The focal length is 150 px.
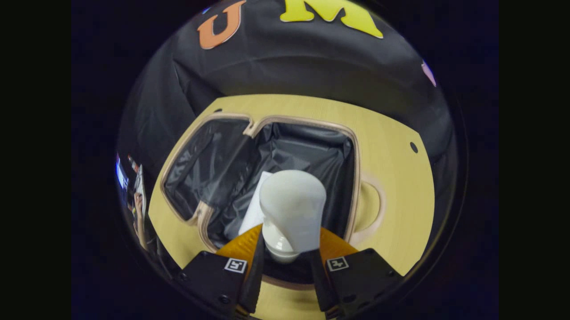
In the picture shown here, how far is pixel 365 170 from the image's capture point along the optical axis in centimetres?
34.0

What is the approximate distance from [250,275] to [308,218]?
0.06 metres

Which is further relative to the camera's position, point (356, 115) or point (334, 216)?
point (356, 115)

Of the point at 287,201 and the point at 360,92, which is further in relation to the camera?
the point at 360,92

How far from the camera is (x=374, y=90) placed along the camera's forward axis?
42.0 cm

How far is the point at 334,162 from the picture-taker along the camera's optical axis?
343 millimetres

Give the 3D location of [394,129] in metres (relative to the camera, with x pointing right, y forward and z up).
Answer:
(0.410, 0.397, 0.183)

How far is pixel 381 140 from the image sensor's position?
0.38 m

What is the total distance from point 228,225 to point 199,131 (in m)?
0.32

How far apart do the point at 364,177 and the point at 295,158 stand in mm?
181

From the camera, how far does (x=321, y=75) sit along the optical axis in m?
0.43

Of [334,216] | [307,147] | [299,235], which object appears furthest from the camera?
[307,147]

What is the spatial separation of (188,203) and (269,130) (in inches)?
11.35

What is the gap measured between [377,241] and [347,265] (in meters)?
0.28

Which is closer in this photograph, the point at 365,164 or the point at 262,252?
the point at 262,252

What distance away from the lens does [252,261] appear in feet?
0.26

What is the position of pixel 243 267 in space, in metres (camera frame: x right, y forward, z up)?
(-0.023, 0.066, -0.063)

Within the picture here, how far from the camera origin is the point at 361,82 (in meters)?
0.41

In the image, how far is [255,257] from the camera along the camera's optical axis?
8.5 centimetres

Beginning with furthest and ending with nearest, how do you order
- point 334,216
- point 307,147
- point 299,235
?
point 307,147, point 334,216, point 299,235

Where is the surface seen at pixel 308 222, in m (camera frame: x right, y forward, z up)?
(0.016, 0.087, -0.035)

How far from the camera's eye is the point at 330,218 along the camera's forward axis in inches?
10.92

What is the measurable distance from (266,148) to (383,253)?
0.43m
